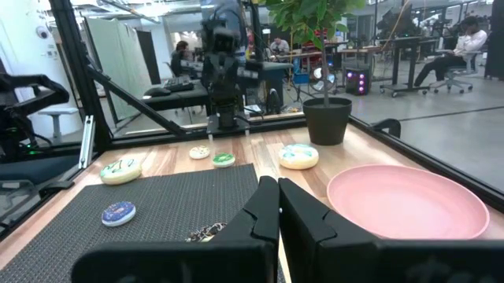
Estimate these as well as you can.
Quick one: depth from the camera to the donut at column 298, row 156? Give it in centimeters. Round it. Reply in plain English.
It's about 51 centimetres away.

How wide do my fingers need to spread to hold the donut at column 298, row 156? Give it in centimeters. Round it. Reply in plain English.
It's about 8 centimetres across.

